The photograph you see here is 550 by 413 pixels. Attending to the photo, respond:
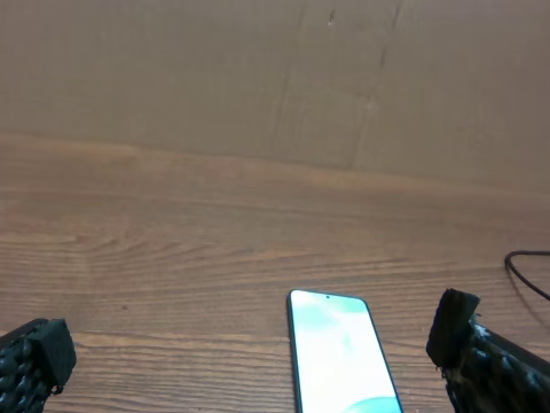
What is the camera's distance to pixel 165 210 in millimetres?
438

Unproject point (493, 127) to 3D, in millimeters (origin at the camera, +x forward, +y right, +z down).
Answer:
(693, 383, -138)

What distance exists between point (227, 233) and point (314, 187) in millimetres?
198

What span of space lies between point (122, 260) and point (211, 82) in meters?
0.32

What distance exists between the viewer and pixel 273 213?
0.49m

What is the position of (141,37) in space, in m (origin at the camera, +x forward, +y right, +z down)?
(0.509, -0.189, -0.239)

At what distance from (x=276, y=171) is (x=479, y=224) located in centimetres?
31.4

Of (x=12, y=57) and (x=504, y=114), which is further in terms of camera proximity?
(x=504, y=114)

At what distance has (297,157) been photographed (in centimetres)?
64.8

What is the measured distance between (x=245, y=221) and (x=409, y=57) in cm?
37.9

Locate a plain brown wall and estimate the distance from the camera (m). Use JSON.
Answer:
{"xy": [217, 69], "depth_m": 0.552}

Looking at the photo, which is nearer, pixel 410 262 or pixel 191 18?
pixel 410 262

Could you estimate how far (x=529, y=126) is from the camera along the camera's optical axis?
0.71 m

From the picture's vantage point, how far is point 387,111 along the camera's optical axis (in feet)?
2.10

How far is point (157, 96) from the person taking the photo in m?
0.55

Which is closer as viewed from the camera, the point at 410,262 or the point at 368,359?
the point at 368,359

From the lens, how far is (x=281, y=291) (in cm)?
36.1

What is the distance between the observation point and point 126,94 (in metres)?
0.54
